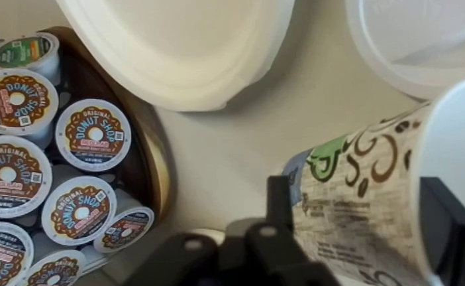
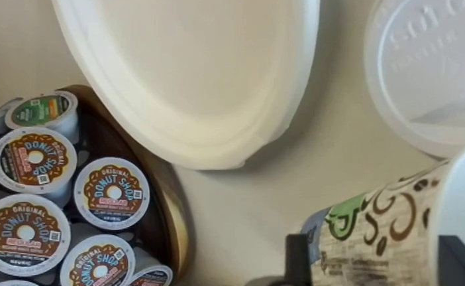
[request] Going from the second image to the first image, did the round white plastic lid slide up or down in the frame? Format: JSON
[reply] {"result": "up"}
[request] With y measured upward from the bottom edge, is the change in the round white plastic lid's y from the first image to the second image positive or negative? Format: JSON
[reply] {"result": "negative"}
